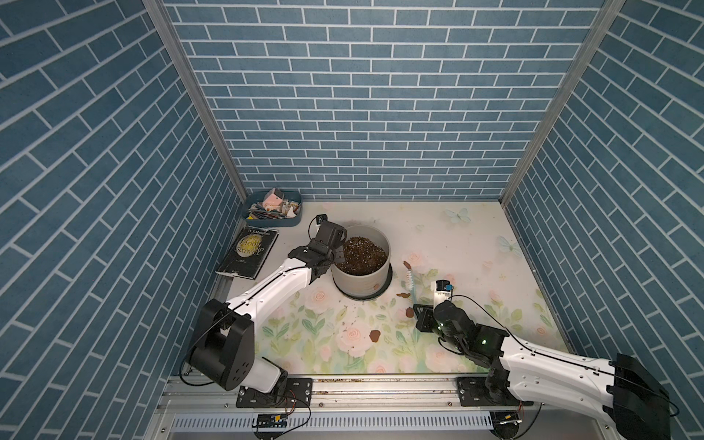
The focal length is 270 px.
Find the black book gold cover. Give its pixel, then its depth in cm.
(244, 259), 101.2 cm
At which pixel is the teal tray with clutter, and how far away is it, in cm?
(272, 208), 112.9 cm
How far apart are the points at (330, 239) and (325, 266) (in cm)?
6.7
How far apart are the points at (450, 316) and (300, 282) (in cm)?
34.6
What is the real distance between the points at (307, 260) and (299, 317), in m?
0.377
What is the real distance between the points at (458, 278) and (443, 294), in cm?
28.0
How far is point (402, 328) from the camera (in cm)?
86.8
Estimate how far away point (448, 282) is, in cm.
74.9
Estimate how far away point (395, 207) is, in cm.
121.4
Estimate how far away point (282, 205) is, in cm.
115.6
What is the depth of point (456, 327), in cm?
61.3
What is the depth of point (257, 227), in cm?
111.9
